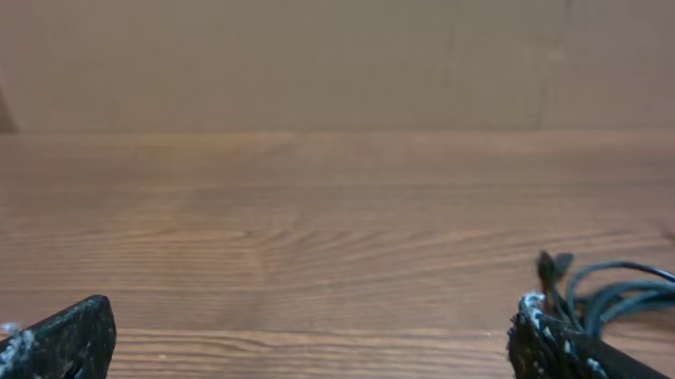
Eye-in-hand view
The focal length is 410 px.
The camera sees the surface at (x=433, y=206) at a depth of 44.4 centimetres.
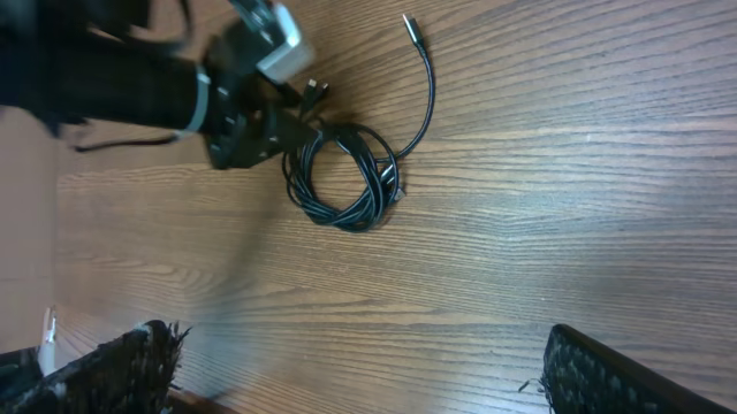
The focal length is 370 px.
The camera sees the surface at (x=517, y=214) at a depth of 31.8 centimetres.
